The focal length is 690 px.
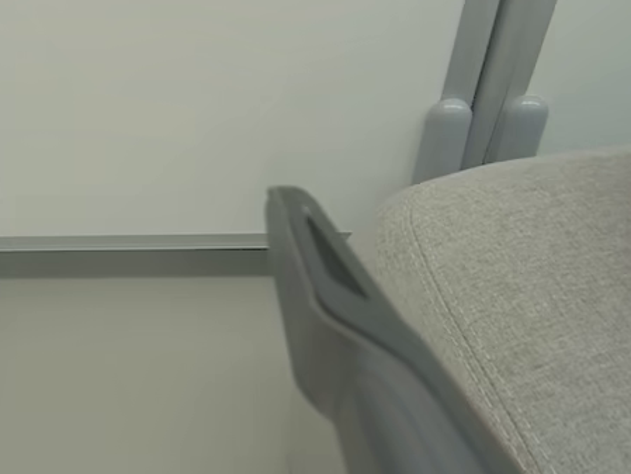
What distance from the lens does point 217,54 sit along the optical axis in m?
0.588

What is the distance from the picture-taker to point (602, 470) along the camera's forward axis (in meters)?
0.274

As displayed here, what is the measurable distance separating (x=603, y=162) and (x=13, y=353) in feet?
1.727

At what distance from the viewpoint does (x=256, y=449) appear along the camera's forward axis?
2.060 feet

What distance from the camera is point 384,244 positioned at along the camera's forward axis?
389mm

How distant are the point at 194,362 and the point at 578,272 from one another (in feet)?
1.405

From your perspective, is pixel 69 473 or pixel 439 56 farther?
pixel 439 56

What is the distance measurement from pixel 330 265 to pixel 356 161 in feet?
1.959

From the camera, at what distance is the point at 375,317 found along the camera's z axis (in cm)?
8.9

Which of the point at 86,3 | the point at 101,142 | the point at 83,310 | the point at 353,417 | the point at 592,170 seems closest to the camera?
the point at 353,417

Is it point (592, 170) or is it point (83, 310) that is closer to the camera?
point (592, 170)

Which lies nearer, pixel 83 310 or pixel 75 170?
pixel 75 170

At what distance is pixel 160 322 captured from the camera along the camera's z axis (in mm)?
716

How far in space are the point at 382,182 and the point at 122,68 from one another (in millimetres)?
279

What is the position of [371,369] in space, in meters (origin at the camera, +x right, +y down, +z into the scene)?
(0.006, 0.014, 0.084)

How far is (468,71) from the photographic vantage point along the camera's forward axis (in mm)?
651

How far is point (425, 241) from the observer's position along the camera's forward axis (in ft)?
1.222

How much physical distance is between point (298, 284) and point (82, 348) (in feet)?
2.068

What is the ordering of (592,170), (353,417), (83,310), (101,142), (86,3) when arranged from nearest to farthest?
(353,417)
(592,170)
(86,3)
(101,142)
(83,310)

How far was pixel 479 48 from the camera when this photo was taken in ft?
2.102

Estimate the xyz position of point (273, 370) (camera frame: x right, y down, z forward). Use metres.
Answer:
(-0.042, 0.127, 0.694)

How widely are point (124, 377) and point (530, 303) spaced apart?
43.7cm

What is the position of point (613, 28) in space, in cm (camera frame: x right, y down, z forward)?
(24.3, -17.6, 65.0)
